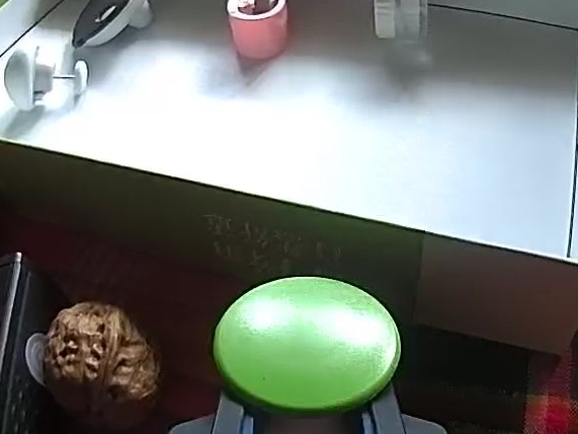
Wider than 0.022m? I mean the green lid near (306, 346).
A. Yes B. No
A.
